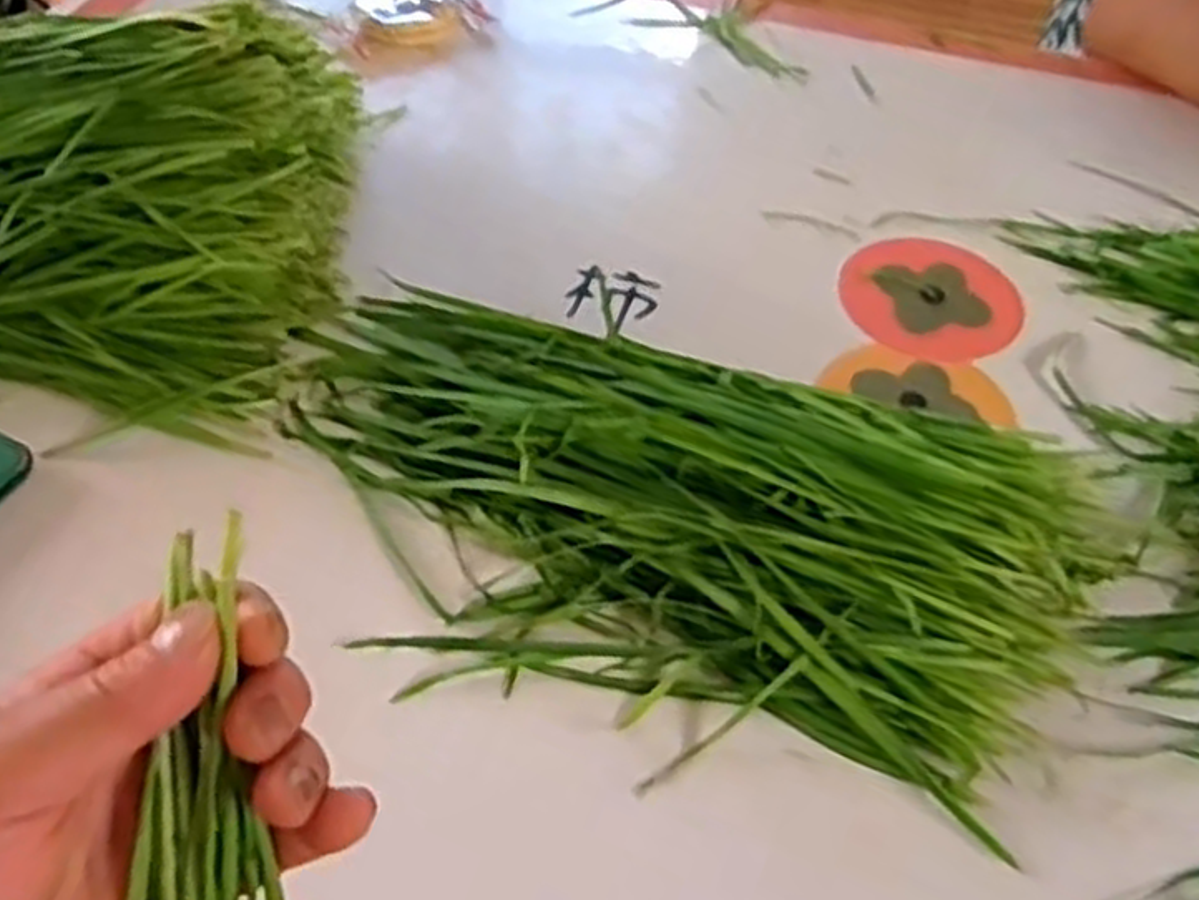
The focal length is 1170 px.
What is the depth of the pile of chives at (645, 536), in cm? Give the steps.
Opposite edges: (278, 424), (1080, 621)
Actual size ≈ 35.3 cm
Apparent size = √((1080 - 278)² + (621 - 424)²) = 826 px
Depth = focal length · actual size / apparent size = 1170 · 35.3 / 826 = 50.0 cm
